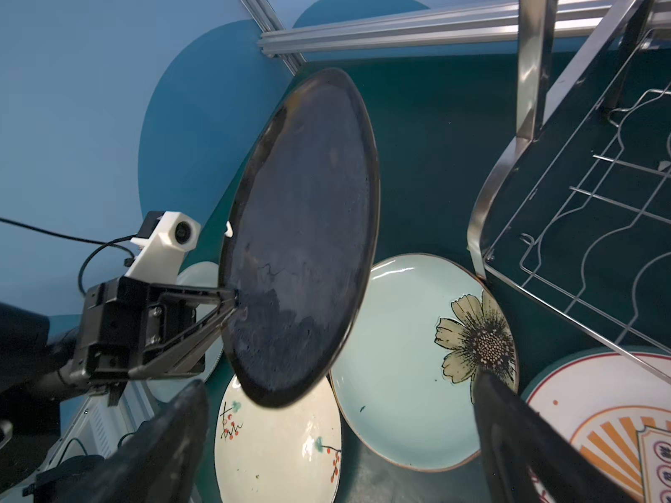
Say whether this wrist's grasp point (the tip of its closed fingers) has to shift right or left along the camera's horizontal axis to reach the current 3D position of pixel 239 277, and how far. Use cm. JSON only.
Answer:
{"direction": "left", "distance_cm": 7.9}

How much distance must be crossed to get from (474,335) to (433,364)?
2.04 inches

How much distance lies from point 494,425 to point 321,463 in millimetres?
311

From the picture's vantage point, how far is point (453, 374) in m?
0.30

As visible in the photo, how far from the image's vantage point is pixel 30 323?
0.711 ft

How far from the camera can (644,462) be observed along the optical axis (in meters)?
0.23

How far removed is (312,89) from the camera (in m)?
0.19

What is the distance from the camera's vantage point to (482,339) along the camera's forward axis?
0.964 feet

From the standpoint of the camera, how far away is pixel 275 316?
0.642 ft

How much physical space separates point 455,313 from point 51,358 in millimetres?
368

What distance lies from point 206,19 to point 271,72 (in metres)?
0.16

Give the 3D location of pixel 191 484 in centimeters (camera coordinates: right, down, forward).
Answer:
(-4.3, 6.4, 8.8)

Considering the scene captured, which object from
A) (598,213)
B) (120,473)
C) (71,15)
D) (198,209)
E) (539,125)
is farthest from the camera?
(198,209)

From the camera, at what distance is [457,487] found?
278 millimetres

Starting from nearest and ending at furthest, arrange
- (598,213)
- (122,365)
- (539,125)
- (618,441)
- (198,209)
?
(539,125) < (122,365) < (618,441) < (598,213) < (198,209)

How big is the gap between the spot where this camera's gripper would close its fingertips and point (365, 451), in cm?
28.0

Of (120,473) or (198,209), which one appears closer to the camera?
(120,473)

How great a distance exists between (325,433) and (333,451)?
0.065 ft

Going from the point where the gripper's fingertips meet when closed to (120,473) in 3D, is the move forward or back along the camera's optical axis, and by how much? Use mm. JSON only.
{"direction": "back", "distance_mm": 37}

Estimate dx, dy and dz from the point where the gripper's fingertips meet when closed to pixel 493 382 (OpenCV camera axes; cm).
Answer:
(5.0, -0.6, -0.8)

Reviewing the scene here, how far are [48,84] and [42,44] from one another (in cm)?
5.1

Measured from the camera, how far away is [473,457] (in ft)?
0.86

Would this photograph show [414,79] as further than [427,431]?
Yes

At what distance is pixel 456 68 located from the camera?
429mm

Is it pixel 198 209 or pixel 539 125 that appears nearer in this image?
pixel 539 125

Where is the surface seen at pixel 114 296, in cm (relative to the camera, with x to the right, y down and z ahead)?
(-16.2, 3.0, 20.9)

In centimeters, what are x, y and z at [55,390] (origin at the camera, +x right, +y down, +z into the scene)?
(-23.0, 10.6, 23.9)
